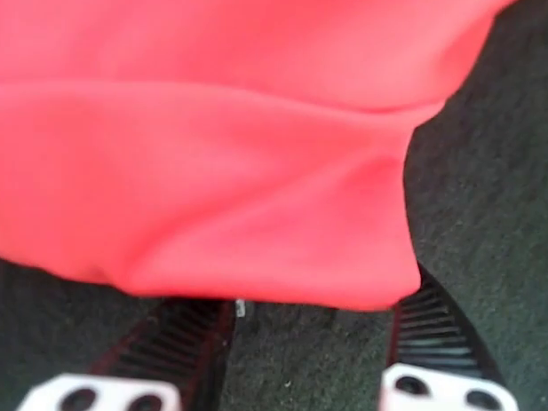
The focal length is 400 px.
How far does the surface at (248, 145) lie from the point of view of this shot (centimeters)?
Around 11.1 cm
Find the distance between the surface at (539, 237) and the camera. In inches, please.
Around 5.1 in
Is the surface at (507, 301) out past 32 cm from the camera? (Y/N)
N
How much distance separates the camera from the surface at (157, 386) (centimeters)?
Around 7.7 cm
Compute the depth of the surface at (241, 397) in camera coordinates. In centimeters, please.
Around 15.1 cm
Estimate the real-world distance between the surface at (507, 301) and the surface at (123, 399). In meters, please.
Around 0.123 m
